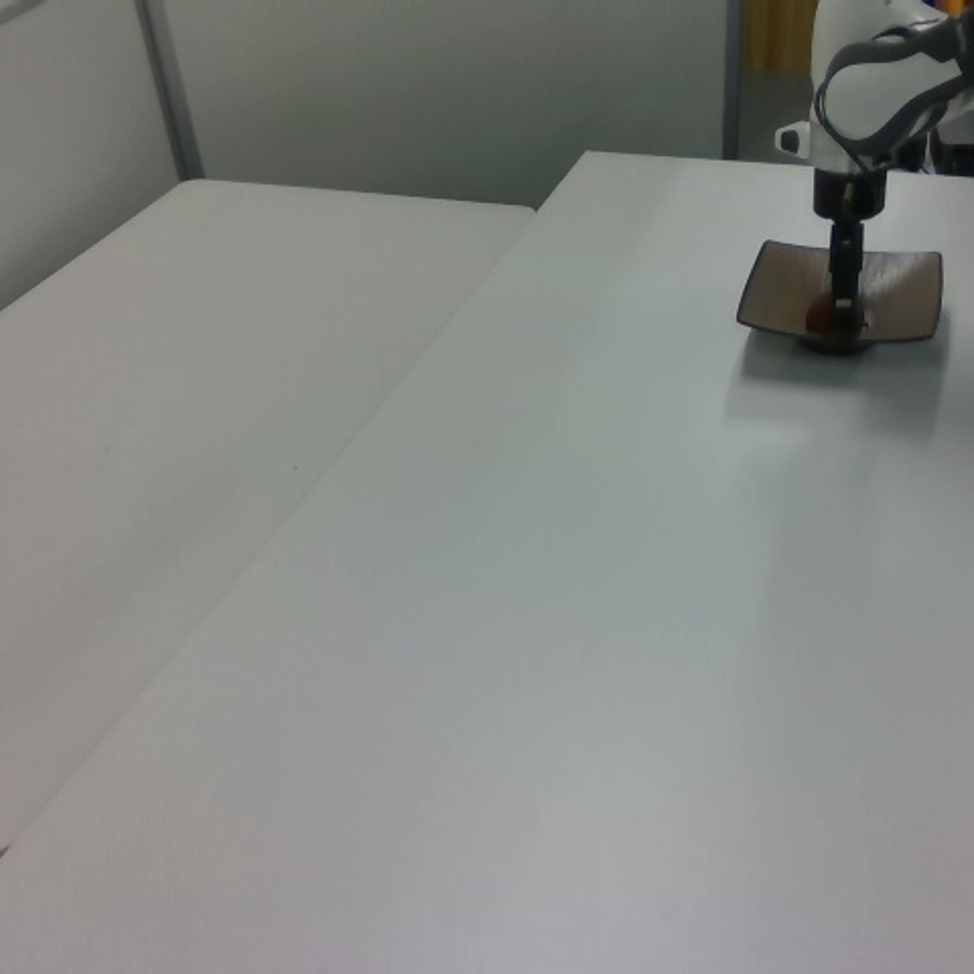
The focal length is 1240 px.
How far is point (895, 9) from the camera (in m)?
1.181
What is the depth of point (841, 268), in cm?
130.5
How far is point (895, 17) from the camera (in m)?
1.183
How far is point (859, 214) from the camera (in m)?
1.304
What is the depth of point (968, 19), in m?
1.038
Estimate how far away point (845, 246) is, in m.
1.295
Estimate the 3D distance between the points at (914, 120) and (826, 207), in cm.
20.6
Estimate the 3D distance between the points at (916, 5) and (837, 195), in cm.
19.8
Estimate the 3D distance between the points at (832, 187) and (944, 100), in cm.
22.2
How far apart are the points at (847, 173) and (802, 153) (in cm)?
5.7
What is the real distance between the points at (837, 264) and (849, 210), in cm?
5.9
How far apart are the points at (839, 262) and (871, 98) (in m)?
0.222
